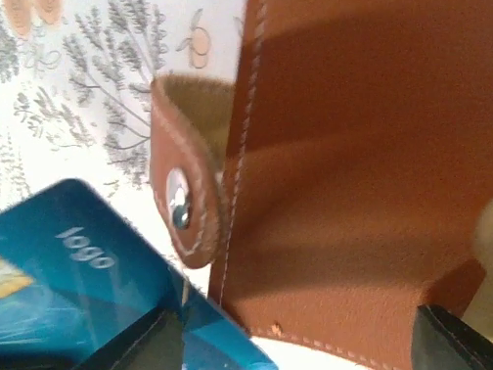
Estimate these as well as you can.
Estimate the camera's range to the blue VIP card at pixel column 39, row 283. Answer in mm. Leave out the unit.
80
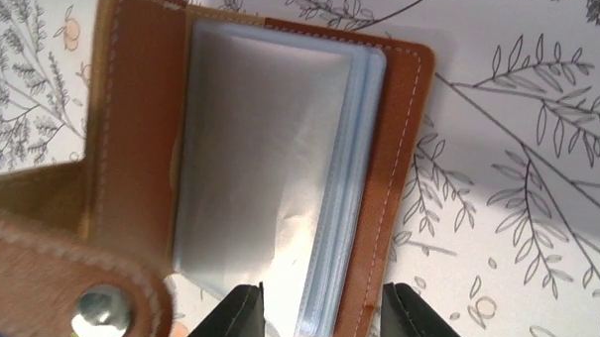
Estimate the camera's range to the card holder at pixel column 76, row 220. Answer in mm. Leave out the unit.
102
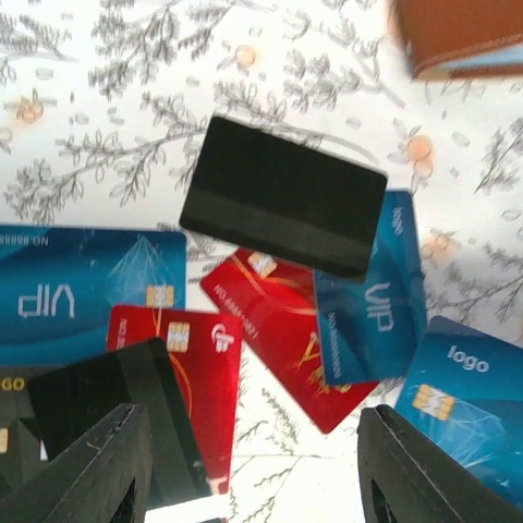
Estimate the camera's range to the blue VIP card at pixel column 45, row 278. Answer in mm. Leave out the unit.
183
